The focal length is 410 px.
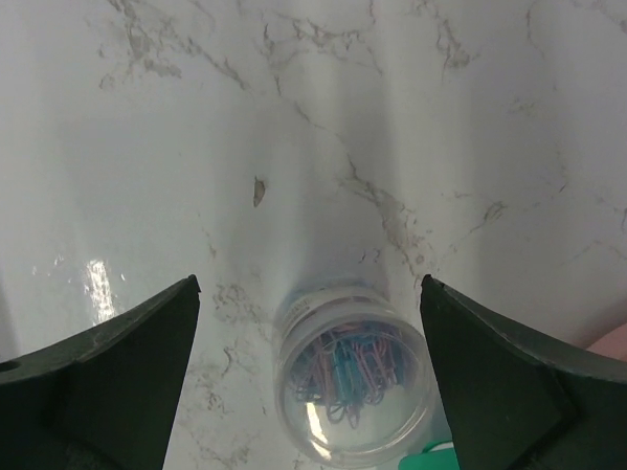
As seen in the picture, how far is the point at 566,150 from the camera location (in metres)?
0.196

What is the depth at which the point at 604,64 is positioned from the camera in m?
0.192

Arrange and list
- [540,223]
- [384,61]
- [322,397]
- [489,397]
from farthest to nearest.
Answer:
[540,223] → [384,61] → [322,397] → [489,397]

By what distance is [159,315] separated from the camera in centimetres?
11.2

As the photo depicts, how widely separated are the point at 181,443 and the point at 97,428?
0.428 ft

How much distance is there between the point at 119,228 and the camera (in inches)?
6.91

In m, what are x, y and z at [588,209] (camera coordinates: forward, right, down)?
(0.203, 0.138, -0.013)

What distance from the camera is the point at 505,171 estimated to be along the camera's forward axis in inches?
7.64

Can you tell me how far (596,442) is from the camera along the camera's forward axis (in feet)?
0.195

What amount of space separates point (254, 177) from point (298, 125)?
0.030m

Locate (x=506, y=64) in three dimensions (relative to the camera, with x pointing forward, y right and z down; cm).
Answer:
(18.7, 8.9, -7.9)

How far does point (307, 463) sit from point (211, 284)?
0.337 ft

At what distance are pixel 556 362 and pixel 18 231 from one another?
0.196 m

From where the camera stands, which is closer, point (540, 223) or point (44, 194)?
point (44, 194)

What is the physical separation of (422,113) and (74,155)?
5.96 inches

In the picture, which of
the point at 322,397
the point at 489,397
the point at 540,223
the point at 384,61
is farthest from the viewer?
the point at 540,223

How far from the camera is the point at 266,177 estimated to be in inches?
7.10

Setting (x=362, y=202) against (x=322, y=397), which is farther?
(x=362, y=202)

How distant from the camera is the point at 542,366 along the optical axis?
0.072 meters

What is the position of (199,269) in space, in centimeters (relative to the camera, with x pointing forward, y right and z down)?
(18.2, -5.1, 1.5)

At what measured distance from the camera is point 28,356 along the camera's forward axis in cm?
8.2

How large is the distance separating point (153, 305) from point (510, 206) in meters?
0.166

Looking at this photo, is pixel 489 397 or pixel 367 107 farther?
pixel 367 107
